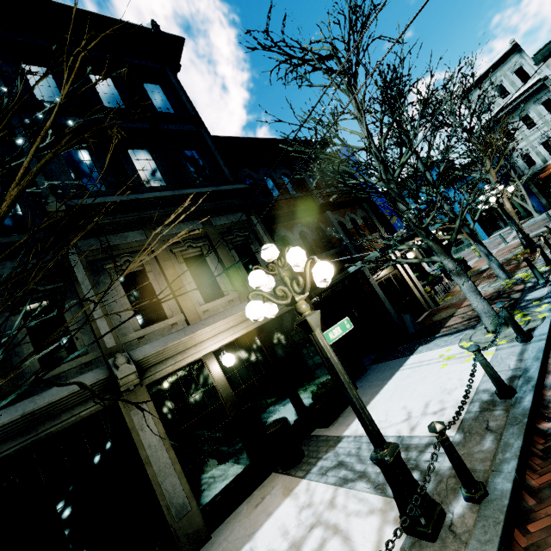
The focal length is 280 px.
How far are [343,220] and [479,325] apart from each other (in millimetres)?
6717

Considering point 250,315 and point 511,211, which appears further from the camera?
point 511,211

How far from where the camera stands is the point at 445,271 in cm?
1466

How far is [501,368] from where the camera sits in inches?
203

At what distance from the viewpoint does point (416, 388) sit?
6.20 m

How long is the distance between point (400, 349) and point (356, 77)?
8.29m

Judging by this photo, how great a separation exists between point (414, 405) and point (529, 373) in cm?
199

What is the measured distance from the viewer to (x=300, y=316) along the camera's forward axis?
137 inches

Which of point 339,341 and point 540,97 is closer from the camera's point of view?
point 339,341

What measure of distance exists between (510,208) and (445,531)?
16.3 m

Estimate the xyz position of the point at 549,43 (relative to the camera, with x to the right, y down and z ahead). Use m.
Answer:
(23.03, -19.49, 23.14)

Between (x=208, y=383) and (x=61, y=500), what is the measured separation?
116 inches

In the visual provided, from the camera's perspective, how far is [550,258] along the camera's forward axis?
33.2 feet

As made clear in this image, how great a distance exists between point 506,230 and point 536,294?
87.5 feet

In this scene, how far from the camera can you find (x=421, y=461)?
4.01 metres

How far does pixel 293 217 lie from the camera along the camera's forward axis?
35.2ft

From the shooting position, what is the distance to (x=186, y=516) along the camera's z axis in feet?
16.3

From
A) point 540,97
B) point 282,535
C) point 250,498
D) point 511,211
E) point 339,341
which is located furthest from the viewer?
point 540,97

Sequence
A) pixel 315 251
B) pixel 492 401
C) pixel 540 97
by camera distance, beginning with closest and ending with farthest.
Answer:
pixel 492 401 → pixel 315 251 → pixel 540 97

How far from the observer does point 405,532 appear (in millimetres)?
3062

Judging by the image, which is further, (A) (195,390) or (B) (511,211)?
(B) (511,211)

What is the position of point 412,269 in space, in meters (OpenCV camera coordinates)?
(18.43, -0.75, 36.97)

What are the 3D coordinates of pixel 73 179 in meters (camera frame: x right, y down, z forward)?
(-5.01, -2.38, 6.83)
